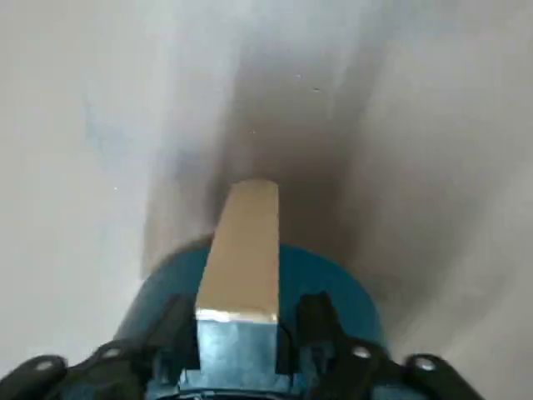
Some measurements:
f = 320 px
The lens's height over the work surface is 21 centimetres.
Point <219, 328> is 13 centimetres above the work surface.
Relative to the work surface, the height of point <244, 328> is 13 centimetres.
